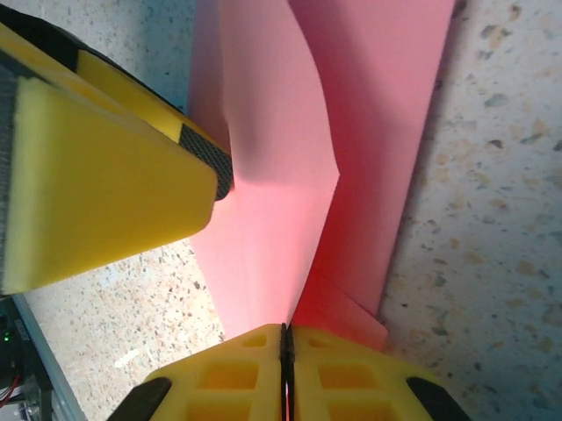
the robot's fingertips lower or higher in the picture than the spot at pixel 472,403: higher
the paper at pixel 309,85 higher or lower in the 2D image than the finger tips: higher
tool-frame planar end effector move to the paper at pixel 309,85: 1 cm right, then 6 cm up
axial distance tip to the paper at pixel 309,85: 2 cm
